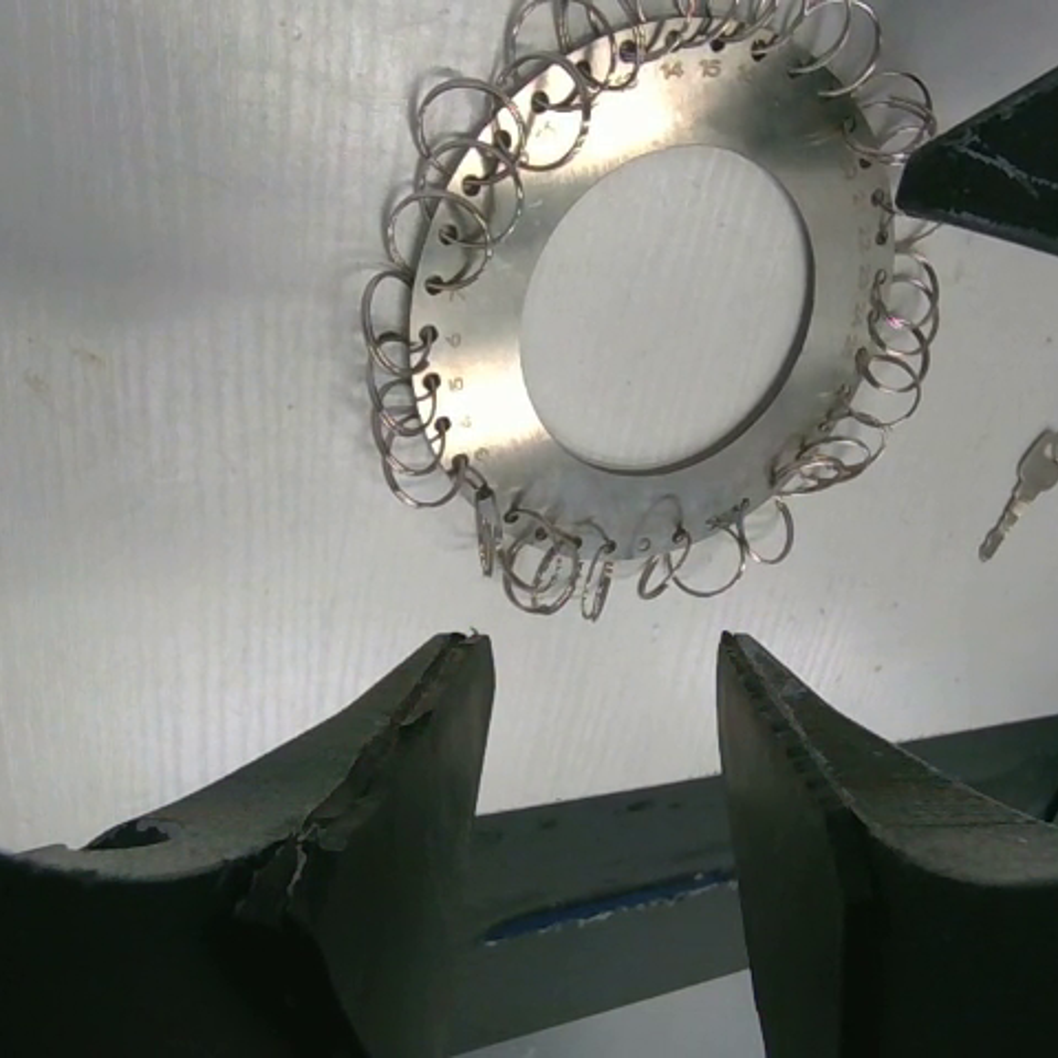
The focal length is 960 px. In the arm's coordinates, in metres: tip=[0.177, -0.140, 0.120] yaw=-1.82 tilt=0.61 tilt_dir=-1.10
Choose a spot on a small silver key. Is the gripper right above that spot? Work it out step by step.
Small silver key: pixel (1039, 472)
Going straight down, the gripper lands at: (428, 462)
Offset right in the image ≈ 0.201 m
Offset up in the image ≈ -0.042 m
Image right, in the arm's axes = (cos(yaw), sin(yaw)) = (cos(-1.82), sin(-1.82)) = (-0.247, -0.969)
Image up, in the arm's axes = (-sin(yaw), cos(yaw)) = (0.969, -0.247)
Move = offset right × image right + offset up × image up = 0.201 × (-0.247, -0.969) + (-0.042) × (0.969, -0.247) = (-0.090, -0.184) m
New position = tip + move = (0.177, -0.140) + (-0.090, -0.184) = (0.087, -0.324) m
Distance to move = √((-0.090)² + (-0.184)²) = 0.205 m
Lined up (within 0.02 m)? 0.205 ≥ 0.02, so no
